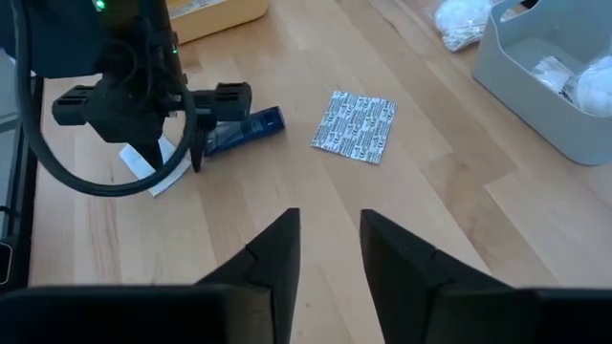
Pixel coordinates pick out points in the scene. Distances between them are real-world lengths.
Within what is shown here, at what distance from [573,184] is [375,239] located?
1.114 ft

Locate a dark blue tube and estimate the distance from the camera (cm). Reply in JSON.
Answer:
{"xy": [244, 128], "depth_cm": 36.5}

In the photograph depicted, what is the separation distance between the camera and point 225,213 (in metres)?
0.332

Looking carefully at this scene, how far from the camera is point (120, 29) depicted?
0.682 ft

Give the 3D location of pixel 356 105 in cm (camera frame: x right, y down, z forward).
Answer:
(6.4, -8.2, 38.8)

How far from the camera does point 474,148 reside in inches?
13.58

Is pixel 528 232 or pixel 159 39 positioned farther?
pixel 528 232

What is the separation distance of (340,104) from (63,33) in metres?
0.281

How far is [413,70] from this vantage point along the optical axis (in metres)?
0.412

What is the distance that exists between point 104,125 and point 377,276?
25.2 centimetres

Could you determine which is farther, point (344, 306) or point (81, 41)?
point (344, 306)

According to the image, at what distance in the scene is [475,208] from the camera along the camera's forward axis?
0.310 metres

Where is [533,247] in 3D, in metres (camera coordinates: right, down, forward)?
(0.213, 0.072, 0.287)

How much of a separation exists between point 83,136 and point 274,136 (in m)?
0.258

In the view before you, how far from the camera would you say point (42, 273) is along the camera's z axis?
12.50 inches

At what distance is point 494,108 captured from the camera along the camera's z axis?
37.0cm

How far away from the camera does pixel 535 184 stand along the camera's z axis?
0.317 metres

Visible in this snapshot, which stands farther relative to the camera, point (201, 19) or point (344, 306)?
point (201, 19)
